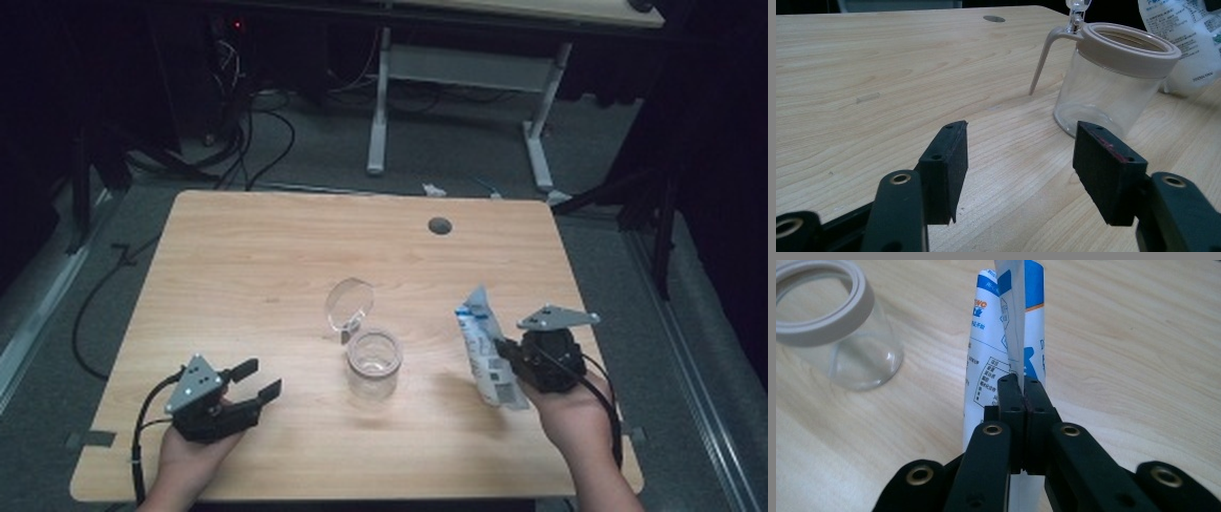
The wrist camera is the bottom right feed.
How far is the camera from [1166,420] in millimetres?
230

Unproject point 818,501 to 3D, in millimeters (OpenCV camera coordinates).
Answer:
(-146, 94, 184)

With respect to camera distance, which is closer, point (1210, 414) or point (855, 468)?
point (855, 468)

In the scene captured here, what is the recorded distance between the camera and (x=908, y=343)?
258 millimetres

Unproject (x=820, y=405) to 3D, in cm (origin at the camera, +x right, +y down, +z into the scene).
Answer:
(-17.3, 1.9, 22.1)

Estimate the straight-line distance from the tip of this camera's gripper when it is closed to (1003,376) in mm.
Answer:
14

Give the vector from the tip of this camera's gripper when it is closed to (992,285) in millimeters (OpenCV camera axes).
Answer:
(-12, -63, 15)

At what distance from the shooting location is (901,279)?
0.994 feet

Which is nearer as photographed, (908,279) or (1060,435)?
(1060,435)

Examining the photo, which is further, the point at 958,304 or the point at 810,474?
the point at 958,304

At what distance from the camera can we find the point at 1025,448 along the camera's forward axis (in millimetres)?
83

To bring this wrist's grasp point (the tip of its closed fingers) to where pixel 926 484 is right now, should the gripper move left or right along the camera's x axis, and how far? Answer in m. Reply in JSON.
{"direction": "left", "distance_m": 0.026}

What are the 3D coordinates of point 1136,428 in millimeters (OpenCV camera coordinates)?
(137, 42, 225)

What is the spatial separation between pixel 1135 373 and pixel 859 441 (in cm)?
29.1

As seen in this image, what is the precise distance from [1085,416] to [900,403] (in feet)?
0.61

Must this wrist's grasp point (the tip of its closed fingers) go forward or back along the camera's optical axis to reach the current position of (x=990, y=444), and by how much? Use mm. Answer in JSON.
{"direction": "back", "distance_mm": 47}

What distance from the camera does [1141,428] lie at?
0.738 feet

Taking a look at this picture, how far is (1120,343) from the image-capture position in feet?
0.89

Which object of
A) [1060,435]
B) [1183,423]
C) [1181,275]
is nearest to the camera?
[1060,435]

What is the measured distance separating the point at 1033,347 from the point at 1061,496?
7.4cm

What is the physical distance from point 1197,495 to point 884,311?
1.031ft

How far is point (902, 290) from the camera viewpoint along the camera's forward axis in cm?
29.4

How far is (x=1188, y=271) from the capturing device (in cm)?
33.6

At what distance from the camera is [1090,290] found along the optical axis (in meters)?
0.31

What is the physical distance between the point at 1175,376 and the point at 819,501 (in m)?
0.37

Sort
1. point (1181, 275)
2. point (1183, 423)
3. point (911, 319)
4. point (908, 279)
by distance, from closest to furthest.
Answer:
point (1183, 423) < point (911, 319) < point (908, 279) < point (1181, 275)

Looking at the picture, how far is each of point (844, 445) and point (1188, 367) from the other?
0.37 metres
